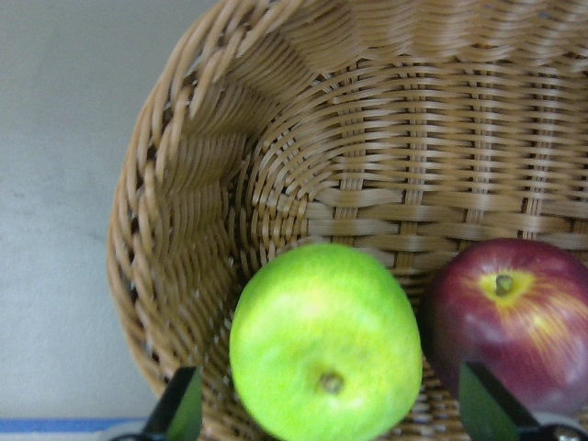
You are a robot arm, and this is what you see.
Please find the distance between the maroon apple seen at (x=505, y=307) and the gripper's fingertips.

It's 7.7 centimetres.

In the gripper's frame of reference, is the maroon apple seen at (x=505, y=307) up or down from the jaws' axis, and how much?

The gripper should go 2.1 centimetres up.

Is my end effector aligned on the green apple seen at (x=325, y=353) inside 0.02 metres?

yep

